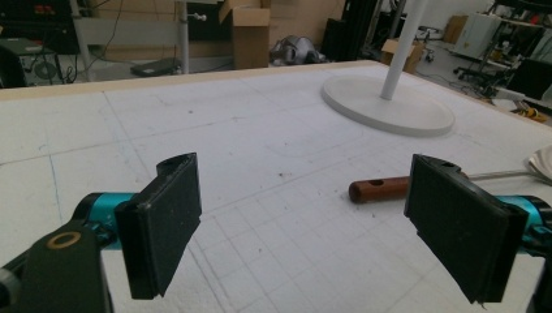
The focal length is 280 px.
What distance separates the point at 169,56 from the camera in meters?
2.371

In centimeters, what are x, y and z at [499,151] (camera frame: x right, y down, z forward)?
(29.9, -0.6, 37.5)

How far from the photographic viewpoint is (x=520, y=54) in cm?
315.2

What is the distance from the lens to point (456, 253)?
77 millimetres

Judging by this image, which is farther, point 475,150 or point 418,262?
point 475,150

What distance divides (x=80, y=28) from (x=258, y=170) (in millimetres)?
1893

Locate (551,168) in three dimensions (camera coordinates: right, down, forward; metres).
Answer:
(0.337, 0.015, 0.344)

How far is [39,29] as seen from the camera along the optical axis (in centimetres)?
207.4

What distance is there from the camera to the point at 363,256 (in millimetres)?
203

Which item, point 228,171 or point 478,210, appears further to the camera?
point 228,171

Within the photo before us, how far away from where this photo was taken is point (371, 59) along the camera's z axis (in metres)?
3.282

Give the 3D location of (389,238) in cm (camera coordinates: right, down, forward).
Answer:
(8.9, 6.4, 22.0)

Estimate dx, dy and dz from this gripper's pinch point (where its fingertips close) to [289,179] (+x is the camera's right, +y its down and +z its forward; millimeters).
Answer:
(3, 14, 152)

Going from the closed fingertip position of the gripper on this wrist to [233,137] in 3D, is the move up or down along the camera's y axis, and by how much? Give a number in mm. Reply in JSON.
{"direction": "up", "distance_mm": 28}

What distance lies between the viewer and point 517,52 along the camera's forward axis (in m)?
3.176

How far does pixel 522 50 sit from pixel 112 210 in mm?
4320

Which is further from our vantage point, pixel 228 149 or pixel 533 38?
pixel 533 38

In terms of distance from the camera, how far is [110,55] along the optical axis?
226.6cm

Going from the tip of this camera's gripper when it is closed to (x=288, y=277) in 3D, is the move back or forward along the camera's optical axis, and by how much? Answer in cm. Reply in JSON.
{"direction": "forward", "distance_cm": 6.8}

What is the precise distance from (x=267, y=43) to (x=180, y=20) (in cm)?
70.8

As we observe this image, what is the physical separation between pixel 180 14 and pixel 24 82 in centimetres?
95.2

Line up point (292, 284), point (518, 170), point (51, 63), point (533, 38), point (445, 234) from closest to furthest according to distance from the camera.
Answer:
point (445, 234) < point (292, 284) < point (518, 170) < point (51, 63) < point (533, 38)

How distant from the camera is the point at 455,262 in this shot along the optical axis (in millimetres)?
77

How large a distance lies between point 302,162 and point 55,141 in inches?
9.39

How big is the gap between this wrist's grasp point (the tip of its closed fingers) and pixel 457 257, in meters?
0.058

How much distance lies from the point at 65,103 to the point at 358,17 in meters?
2.943

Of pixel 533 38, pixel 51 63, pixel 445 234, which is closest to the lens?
pixel 445 234
